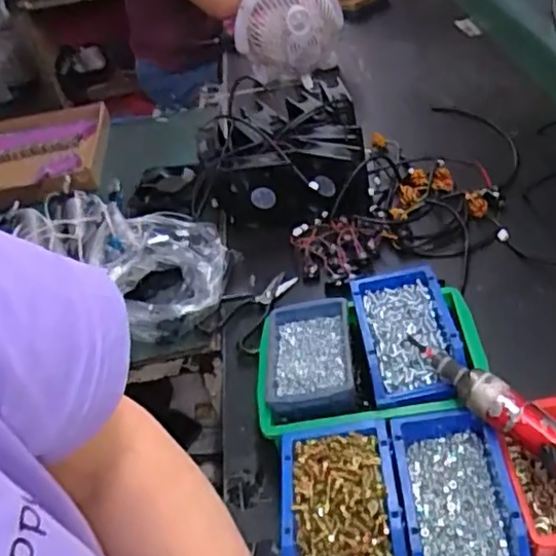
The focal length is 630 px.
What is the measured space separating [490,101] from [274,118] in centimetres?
42.1

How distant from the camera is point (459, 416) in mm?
627

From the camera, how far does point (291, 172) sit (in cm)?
96.8

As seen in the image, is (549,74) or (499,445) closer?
(499,445)

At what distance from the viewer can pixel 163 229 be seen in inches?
39.03

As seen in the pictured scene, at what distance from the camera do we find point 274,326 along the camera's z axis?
76.4 centimetres

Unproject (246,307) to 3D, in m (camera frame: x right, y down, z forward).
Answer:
(-0.040, 0.040, 0.893)

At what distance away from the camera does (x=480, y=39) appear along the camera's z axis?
1501mm

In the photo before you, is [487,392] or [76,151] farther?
[76,151]

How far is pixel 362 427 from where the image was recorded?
0.633 meters

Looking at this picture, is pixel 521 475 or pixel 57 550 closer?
pixel 57 550

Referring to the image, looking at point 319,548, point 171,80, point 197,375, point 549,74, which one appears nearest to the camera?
point 319,548

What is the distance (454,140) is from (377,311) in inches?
25.48

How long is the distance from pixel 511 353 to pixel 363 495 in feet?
1.014

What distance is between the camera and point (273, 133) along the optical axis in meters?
1.057

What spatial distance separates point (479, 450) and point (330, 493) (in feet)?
0.512

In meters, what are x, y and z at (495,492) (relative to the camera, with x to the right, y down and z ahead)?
(0.206, 0.202, 0.582)

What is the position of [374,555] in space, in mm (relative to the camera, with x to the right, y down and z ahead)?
(87, 242, 559)

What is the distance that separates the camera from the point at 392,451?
0.608m

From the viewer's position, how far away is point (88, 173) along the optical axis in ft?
4.036

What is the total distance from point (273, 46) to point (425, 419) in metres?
1.011

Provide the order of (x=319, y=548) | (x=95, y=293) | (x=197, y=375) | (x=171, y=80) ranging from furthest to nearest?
1. (x=171, y=80)
2. (x=197, y=375)
3. (x=319, y=548)
4. (x=95, y=293)

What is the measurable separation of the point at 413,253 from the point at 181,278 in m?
0.343
